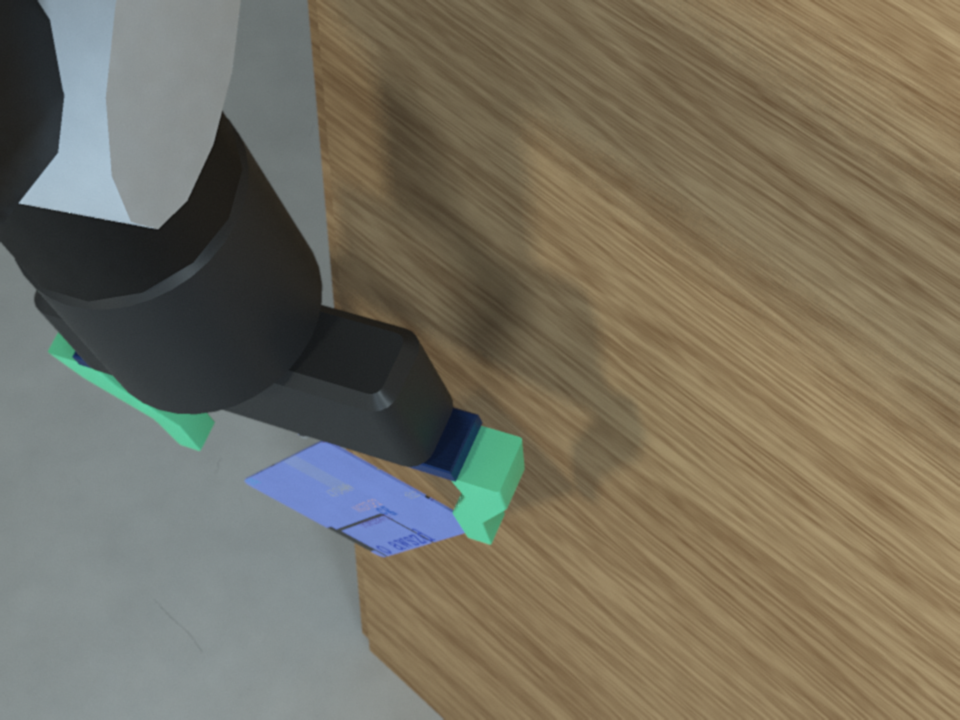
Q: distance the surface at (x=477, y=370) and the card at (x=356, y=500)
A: Around 0.057 m, point to point.
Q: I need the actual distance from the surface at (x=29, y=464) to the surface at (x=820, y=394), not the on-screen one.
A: Straight line: 0.515 m.
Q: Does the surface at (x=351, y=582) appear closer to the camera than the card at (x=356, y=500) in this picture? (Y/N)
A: N
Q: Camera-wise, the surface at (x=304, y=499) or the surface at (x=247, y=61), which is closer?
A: The surface at (x=304, y=499) is nearer.
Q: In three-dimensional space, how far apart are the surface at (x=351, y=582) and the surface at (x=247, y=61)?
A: My estimate is 0.345 m.
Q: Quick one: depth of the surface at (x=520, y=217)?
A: About 0.566 m from the camera.
